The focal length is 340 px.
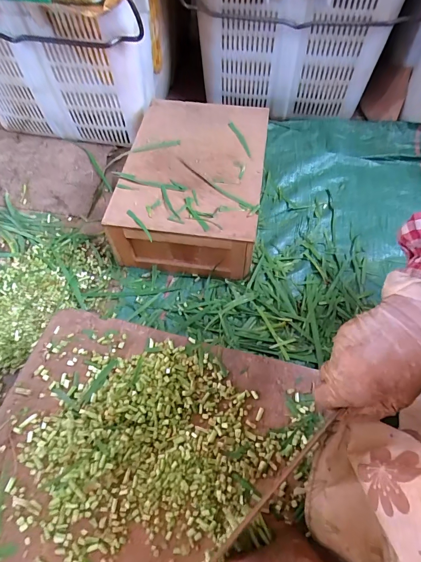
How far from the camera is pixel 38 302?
64.4 centimetres

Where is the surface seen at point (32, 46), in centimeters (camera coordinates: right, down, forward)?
(-36.9, -48.6, 70.7)

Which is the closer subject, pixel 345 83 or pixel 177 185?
pixel 177 185

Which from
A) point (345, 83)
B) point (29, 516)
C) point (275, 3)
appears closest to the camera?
point (29, 516)

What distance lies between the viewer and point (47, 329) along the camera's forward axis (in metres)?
0.475

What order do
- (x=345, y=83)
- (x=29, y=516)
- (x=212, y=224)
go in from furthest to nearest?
(x=345, y=83)
(x=212, y=224)
(x=29, y=516)

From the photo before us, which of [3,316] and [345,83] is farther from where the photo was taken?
[345,83]

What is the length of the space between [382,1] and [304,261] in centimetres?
53.6

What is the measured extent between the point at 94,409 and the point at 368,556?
0.299 m

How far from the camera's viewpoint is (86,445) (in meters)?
0.387

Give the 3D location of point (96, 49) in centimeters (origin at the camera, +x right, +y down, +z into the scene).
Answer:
(-23.2, -47.0, 69.3)

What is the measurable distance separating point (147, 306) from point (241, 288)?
0.602 ft

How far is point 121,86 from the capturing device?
76.9 cm

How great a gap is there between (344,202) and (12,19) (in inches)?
30.84

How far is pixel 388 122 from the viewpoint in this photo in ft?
2.927

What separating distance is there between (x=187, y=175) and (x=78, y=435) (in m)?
0.467

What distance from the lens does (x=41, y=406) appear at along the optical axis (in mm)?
417

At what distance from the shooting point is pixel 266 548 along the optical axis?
0.285 m

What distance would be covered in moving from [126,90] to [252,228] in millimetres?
477

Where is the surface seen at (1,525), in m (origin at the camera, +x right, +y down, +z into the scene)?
(-0.217, 0.254, 0.354)

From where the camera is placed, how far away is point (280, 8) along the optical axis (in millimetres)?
745

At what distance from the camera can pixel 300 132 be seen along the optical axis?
0.937 meters

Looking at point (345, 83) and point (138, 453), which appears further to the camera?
point (345, 83)
